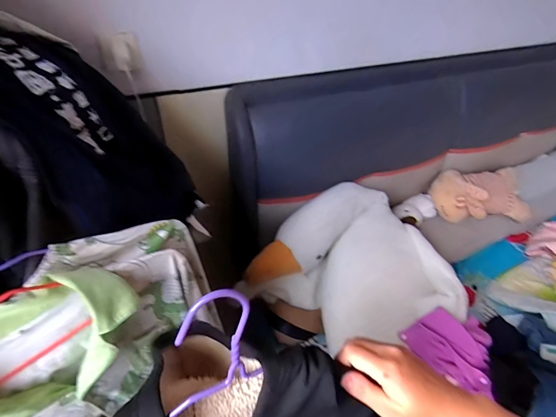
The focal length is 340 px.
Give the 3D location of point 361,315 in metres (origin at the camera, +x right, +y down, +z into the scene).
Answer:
(0.239, 0.307, 0.959)

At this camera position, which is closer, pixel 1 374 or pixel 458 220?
pixel 1 374

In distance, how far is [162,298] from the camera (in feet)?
1.718

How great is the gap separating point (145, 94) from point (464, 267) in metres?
1.328

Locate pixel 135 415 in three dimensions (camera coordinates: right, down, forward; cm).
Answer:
(-10.9, 15.7, 25.4)

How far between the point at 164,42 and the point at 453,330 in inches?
43.42

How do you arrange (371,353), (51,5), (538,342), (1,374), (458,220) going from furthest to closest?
(458,220) > (538,342) > (51,5) > (1,374) > (371,353)

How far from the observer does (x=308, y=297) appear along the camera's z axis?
1.081 m

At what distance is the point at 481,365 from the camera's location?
84.5cm

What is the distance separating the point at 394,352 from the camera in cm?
34.1

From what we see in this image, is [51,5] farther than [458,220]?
No

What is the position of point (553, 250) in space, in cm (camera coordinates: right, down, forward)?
(109.9, 16.6, 133.6)

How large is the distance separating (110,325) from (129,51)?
26.24 inches

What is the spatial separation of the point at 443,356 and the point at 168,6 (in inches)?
45.66

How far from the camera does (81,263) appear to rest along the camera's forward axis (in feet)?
1.477

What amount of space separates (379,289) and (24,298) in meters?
0.832

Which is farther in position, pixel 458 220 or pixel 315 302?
pixel 458 220

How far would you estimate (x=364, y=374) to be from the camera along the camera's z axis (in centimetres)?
33.5

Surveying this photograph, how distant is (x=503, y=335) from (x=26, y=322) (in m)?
1.316

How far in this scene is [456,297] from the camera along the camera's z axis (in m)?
0.897

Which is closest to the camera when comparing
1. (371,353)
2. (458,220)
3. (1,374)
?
(371,353)

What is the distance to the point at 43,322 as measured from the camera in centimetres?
42.1

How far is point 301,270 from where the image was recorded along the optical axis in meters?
1.020
